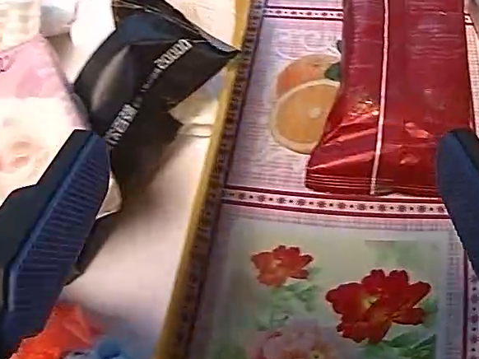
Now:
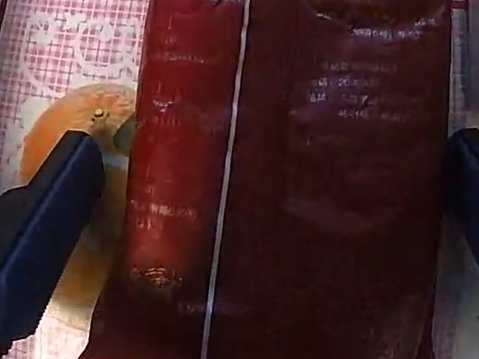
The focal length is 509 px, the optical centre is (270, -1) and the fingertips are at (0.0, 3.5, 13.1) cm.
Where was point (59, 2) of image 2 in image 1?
[291, 25]
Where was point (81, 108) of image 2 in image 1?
[308, 62]
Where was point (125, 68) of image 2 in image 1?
[327, 48]
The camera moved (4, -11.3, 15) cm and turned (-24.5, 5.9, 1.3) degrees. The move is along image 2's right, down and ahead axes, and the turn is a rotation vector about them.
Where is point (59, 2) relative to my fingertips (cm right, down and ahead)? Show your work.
Same point in image 1: (291, 25)
Lens distortion: large, but it has little effect on this depth
With the camera's turn undone = (291, 25) rotated by (24.5, -5.9, -1.3) degrees = (235, -202)
Parallax in y = -202 - 2 = -204 px
Pixels from centre = -202 - (-1) = -201 px
Depth = (focal length * move down - pixels from centre * move ahead) / parallax = (509 * (-11.3) - (-201) * 15) / (-204) = (-5751.7 - (-3015)) / (-204) = -2736.7 / (-204) = 13.4 cm
Right of the camera: about -5.9 cm
Down from the camera: about 0.1 cm
Offset = (right, down, depth) - fingertips = (-5.9, 0.1, 13.4) - (0.0, 3.5, 13.1) = (-5.9, -3.4, 0.3) cm
Between the fingers? no
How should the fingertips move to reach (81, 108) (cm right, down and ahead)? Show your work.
Same point in image 1: (308, 62)
Lens distortion: large, but it has little effect on this depth
With the camera's turn undone = (308, 62) rotated by (24.5, -5.9, -1.3) degrees = (254, -161)
Parallax in y = -161 - 108 = -269 px
Pixels from centre = -161 - (-1) = -160 px
Depth = (focal length * move down - pixels from centre * move ahead) / parallax = (509 * (-11.3) - (-160) * 15) / (-269) = (-5751.7 - (-2400)) / (-269) = -3351.7 / (-269) = 12.5 cm
Right of the camera: about -5.0 cm
Down from the camera: about 2.8 cm
Offset = (right, down, depth) - fingertips = (-5.0, 2.8, 12.5) - (0.0, 3.5, 13.1) = (-5.0, -0.7, -0.6) cm
Between the fingers? maybe
